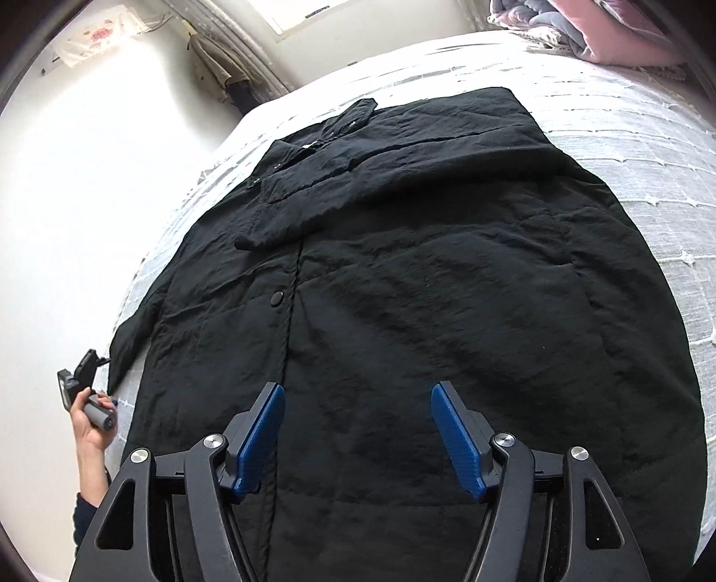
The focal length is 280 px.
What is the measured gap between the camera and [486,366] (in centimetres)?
14.0

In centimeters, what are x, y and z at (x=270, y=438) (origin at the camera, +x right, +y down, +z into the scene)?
(-3.4, 4.7, 9.5)

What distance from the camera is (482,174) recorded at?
19.4 cm

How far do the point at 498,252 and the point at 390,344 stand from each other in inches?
3.74

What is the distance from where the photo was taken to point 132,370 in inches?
15.36

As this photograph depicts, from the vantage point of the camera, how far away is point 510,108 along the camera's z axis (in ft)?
0.709

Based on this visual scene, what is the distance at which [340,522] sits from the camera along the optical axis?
13.2cm

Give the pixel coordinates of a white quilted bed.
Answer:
(627, 148)

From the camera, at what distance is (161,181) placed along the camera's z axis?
4.216 ft

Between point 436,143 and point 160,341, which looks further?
point 160,341

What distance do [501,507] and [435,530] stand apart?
0.091 m

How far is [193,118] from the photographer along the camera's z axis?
1.383 meters

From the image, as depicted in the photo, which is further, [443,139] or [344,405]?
[443,139]

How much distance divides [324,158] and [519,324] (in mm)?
312

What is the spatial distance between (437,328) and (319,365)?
86mm

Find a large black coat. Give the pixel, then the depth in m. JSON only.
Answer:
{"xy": [425, 286], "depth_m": 0.182}

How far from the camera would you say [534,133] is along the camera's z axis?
0.181m

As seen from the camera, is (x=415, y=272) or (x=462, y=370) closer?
(x=462, y=370)

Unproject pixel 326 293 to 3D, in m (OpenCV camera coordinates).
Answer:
(-0.027, -0.018, 0.222)
